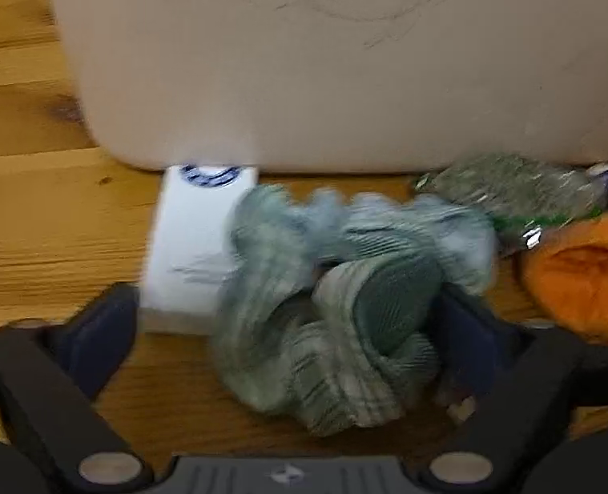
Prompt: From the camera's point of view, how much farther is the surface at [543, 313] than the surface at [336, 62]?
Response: 0.029 m

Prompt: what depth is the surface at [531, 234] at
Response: 0.184 m

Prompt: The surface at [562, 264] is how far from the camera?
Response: 0.196 m

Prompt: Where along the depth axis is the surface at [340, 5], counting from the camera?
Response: 0.154 m

